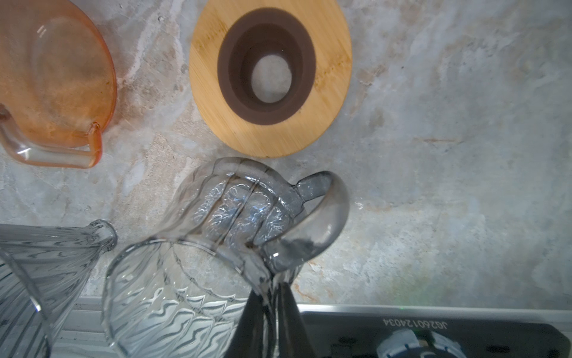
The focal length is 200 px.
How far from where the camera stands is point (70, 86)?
0.563ft

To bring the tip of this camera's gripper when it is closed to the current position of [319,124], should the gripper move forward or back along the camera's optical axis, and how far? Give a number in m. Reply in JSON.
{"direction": "forward", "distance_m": 0.028}

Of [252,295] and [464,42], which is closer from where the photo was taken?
[252,295]

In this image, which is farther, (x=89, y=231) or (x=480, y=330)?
(x=89, y=231)

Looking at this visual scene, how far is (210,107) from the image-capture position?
0.432ft

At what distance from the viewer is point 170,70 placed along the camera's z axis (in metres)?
0.157

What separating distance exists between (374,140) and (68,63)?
254 mm

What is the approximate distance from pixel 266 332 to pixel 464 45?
0.185 metres

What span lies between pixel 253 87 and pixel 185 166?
0.275 ft

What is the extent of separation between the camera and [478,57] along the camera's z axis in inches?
4.92

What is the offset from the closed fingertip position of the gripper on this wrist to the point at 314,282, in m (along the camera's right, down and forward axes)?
(0.040, 0.035, 0.083)

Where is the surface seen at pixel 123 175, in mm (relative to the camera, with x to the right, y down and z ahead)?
(-135, -3, 185)

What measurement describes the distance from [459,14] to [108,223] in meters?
0.316

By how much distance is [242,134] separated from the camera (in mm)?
132

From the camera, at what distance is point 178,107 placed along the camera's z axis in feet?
0.532

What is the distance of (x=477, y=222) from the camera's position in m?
0.146

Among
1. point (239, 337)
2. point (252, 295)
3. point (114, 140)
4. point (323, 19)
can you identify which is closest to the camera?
point (239, 337)

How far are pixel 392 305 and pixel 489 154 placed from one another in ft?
0.424

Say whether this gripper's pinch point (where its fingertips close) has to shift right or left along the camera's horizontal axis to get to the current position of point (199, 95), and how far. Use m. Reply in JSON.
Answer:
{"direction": "left", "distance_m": 0.046}

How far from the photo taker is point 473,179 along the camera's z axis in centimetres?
14.0

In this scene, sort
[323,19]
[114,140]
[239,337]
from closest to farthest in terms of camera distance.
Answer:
[239,337] < [323,19] < [114,140]

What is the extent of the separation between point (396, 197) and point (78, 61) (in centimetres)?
27.5

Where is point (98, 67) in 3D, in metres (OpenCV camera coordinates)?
(-0.141, -0.085, 0.164)

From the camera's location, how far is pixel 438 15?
0.123m

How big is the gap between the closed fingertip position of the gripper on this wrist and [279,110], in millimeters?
95

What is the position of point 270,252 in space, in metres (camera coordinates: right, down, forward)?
(0.000, 0.029, 0.085)

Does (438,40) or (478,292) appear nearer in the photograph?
(438,40)
